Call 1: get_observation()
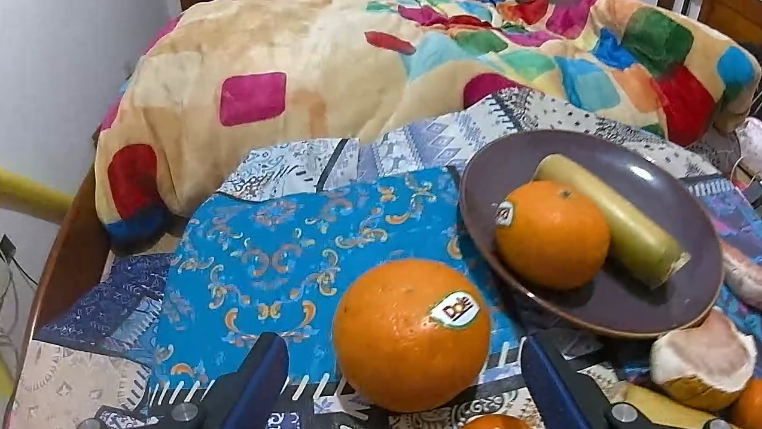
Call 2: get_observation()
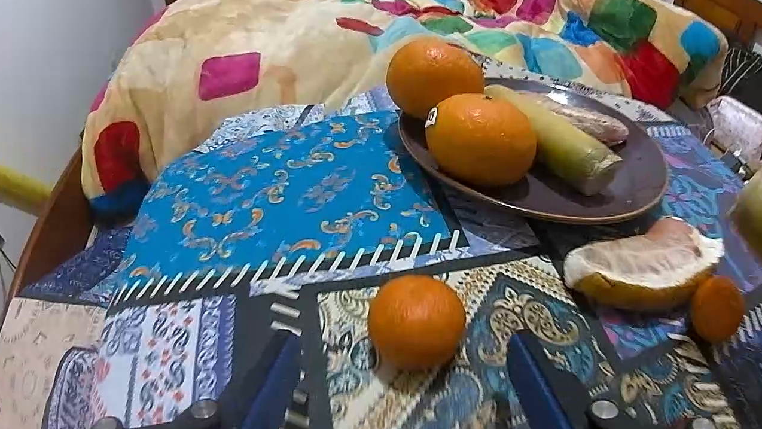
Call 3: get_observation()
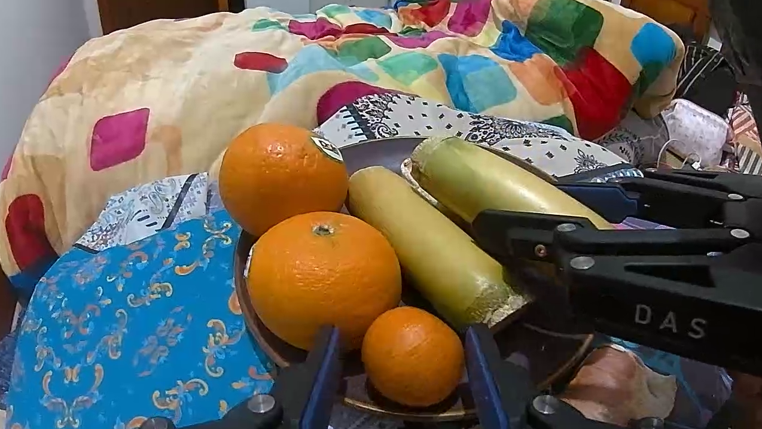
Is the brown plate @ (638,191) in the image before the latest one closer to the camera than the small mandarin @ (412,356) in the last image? No.
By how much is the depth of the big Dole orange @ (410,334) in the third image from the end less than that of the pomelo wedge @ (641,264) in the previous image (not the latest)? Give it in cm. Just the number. 2.5
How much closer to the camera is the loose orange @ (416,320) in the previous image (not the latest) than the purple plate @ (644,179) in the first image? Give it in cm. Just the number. 12.7
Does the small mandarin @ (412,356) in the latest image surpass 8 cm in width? No.
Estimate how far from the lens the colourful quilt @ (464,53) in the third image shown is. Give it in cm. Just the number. 55.6
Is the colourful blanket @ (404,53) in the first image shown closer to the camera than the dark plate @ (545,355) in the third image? No.
